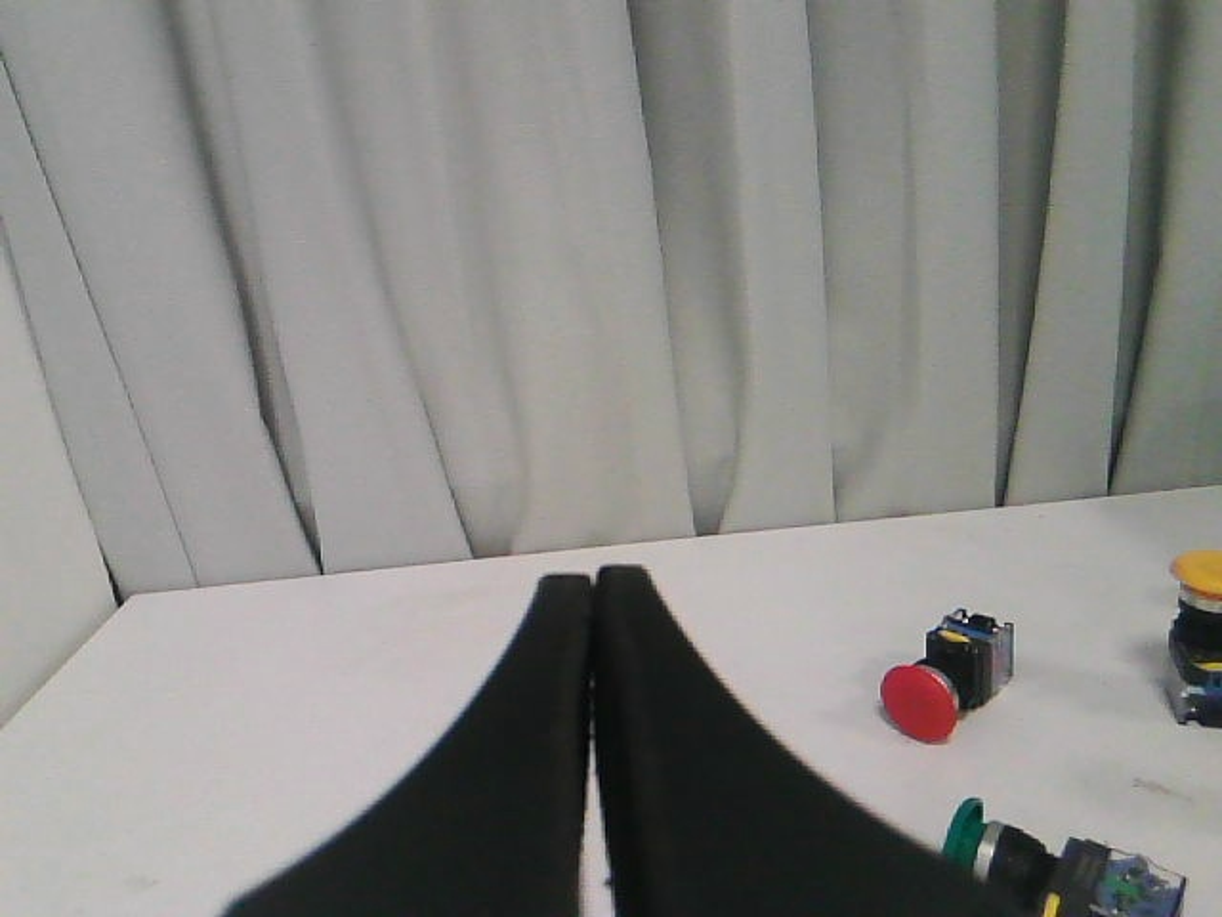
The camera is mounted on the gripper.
**Question:** In terms of the image's left and right, which way does the red button at [919, 696] go to reach the yellow button at [1194, 572]?
**Answer:** Right.

**Question:** Is the red button at [919, 696] too wide for a parallel gripper with a 5 centimeters stroke?
**Answer:** Nope.

